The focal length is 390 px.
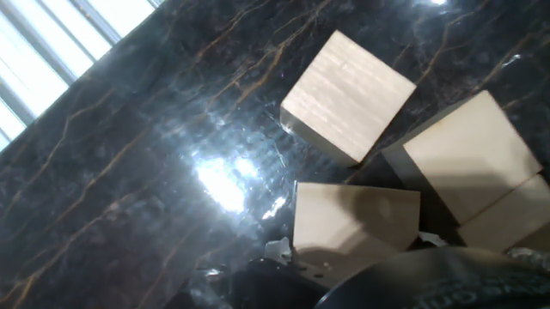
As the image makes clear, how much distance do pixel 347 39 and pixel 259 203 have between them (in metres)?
0.132

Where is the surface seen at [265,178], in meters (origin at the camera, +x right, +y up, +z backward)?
(-0.012, -0.016, -0.292)

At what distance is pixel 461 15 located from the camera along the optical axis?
0.295 metres

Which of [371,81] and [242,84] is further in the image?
[242,84]

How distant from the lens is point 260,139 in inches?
11.56

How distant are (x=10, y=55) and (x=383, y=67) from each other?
0.284m

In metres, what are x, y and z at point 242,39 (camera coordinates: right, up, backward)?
(-0.029, 0.090, -0.298)

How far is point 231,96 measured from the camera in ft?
0.971

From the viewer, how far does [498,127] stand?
23.3 cm

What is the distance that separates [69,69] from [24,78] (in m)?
0.036

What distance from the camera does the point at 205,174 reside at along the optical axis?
0.293 metres

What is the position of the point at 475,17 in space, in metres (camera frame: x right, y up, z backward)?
(0.147, 0.105, -0.294)

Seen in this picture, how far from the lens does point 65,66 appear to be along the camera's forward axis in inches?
11.94

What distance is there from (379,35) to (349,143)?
10.9 cm

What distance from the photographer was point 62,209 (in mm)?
294

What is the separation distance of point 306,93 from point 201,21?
118 millimetres

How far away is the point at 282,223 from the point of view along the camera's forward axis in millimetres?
290

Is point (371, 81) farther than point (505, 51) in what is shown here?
No

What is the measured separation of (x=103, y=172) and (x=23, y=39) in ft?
0.409

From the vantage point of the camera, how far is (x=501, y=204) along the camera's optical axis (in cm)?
23.1

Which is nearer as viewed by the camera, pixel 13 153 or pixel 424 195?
pixel 424 195
